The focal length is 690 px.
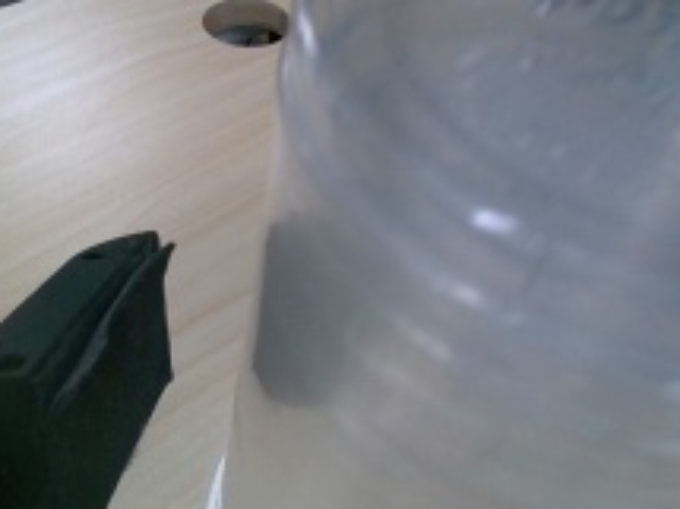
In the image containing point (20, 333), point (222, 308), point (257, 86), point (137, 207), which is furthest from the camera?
point (257, 86)

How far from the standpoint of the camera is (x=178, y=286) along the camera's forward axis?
0.258 m

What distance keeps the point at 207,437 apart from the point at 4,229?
0.392ft

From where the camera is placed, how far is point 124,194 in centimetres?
28.5

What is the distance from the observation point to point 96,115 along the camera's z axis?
314mm

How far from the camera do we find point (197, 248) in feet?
0.887

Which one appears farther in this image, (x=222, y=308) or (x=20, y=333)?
(x=222, y=308)

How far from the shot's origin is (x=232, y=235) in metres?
0.277

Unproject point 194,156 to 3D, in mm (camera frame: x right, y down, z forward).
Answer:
(-64, -43, 303)

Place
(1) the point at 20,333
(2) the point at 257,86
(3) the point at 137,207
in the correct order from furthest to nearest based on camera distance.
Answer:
(2) the point at 257,86 → (3) the point at 137,207 → (1) the point at 20,333

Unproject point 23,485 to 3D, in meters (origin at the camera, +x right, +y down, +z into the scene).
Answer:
(-0.030, 0.022, 0.066)

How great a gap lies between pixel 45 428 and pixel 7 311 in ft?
0.656

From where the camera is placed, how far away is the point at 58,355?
0.224 ft

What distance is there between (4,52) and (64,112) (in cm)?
5.8

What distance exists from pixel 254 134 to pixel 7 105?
0.113 metres

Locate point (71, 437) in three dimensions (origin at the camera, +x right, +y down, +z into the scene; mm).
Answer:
(-27, 18, 70)

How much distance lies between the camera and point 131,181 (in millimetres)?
290

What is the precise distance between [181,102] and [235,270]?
0.345 feet

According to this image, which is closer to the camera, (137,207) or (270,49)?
(137,207)

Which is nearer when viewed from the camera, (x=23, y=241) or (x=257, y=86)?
(x=23, y=241)

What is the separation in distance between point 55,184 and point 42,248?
0.113ft

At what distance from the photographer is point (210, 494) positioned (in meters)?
0.210

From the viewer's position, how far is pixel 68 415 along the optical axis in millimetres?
69
